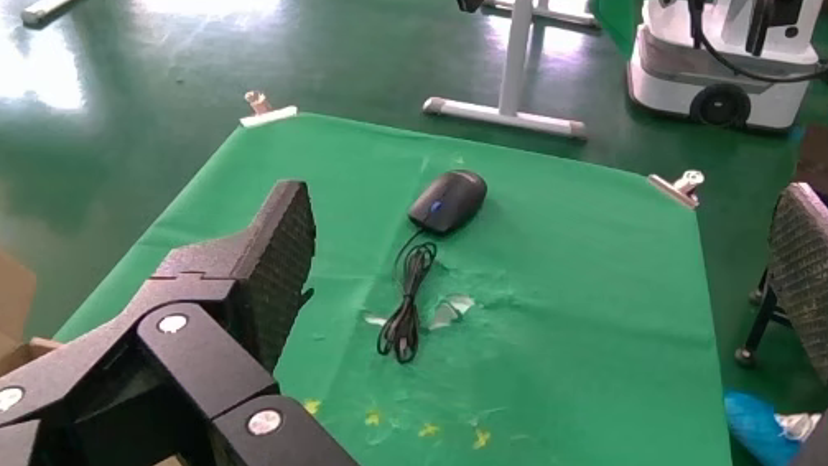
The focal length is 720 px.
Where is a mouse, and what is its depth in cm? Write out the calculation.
Pixel: (448, 203)
Endpoints: (430, 183), (468, 220)
Size in the image = sqrt((468 - 430)^2 + (220 - 183)^2) = 53 px
Actual size ≈ 6.1 cm
Distance = focal length * actual size / size in the image = 720 * 6.1 / 53 = 82.9 cm
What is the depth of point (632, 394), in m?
0.640
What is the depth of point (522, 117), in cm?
228.3
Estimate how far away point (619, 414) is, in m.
0.621
